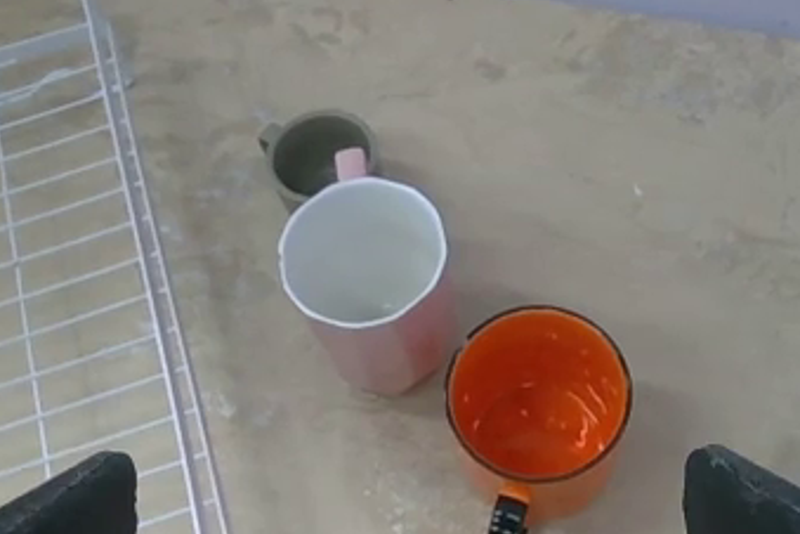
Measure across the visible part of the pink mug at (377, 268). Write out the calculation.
Actual size ~ 8.1 cm
Edges: (307, 315), (443, 226)
Size in pixels = sqrt((443 - 307)**2 + (315 - 226)**2) = 163 px
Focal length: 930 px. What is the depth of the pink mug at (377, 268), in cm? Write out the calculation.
Distance = focal length * actual size / size in pixels = 930 * 8.1 / 163 = 46.2 cm
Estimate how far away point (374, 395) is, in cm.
53.6
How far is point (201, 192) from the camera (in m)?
0.610
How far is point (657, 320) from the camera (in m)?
0.537
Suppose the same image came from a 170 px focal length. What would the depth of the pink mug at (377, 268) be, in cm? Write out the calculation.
Distance = focal length * actual size / size in pixels = 170 * 8.1 / 163 = 8.4 cm
